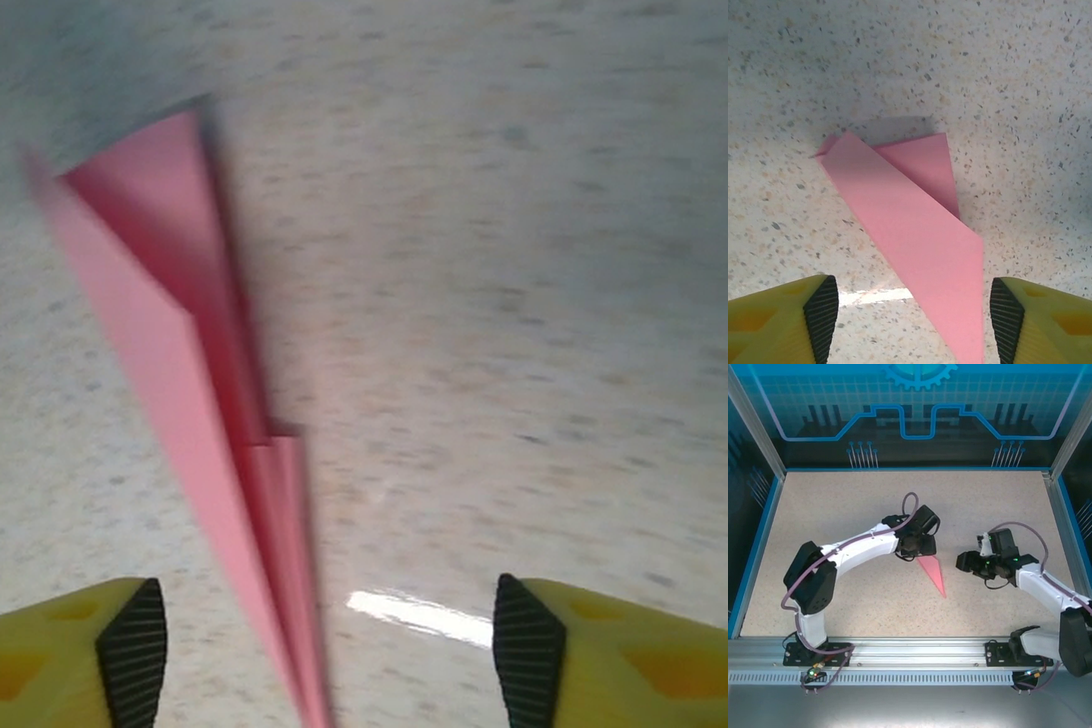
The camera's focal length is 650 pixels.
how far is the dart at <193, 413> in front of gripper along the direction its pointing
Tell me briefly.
Approx. 0.105 m.
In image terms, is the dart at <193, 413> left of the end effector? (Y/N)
Y
